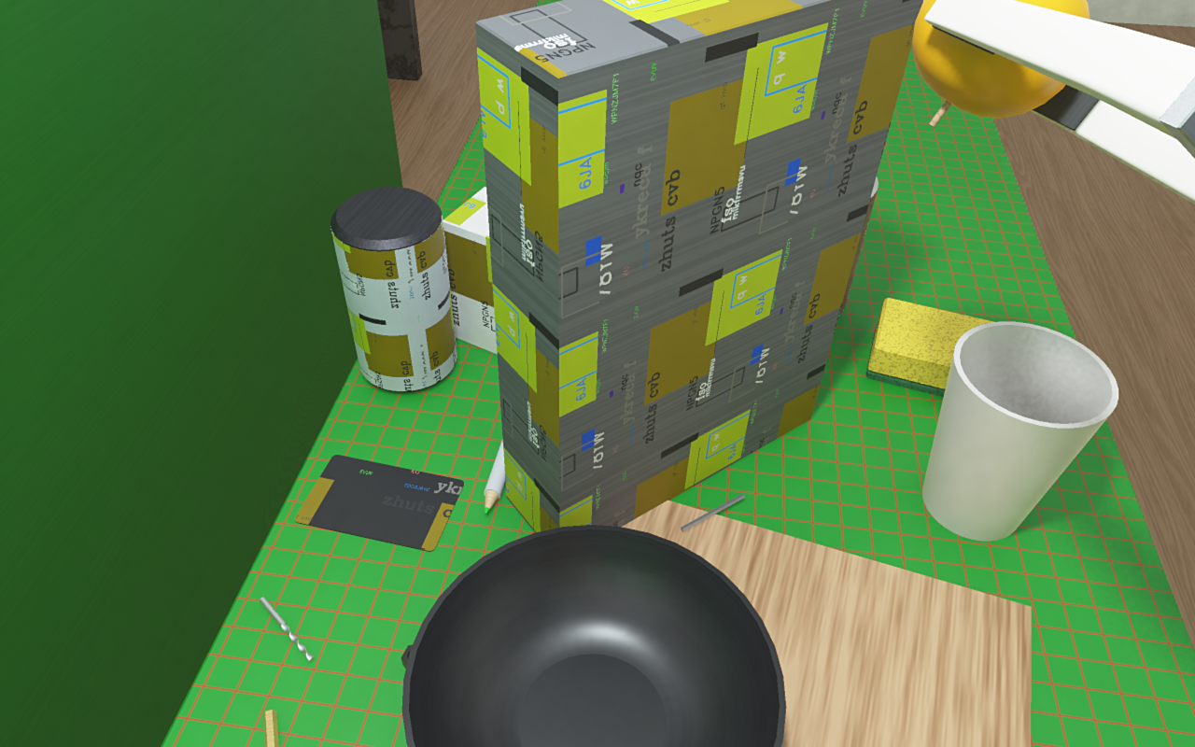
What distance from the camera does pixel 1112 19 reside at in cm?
269.2

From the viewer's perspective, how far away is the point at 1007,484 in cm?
48.2

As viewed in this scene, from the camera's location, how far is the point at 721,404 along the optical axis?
1.675 ft

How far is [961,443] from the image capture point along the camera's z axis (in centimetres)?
48.5

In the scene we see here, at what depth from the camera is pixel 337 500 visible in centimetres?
53.3

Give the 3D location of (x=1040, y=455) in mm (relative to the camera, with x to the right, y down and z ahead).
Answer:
(226, 42, 460)

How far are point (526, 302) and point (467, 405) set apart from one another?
0.668 ft

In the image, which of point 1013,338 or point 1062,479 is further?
point 1062,479

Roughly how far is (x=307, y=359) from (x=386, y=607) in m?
0.731

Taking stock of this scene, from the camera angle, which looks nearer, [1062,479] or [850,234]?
[850,234]

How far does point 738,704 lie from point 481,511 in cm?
18.8

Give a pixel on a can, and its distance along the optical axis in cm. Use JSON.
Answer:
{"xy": [397, 287], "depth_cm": 53.8}

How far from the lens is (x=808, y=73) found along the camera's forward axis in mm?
389

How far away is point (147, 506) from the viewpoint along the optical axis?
831 mm

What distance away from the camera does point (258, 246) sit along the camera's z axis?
98.5cm

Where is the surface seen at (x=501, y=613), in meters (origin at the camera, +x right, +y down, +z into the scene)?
(-0.048, 0.121, 0.456)

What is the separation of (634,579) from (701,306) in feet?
0.478

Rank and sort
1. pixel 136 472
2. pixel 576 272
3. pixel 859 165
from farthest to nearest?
pixel 136 472 → pixel 859 165 → pixel 576 272
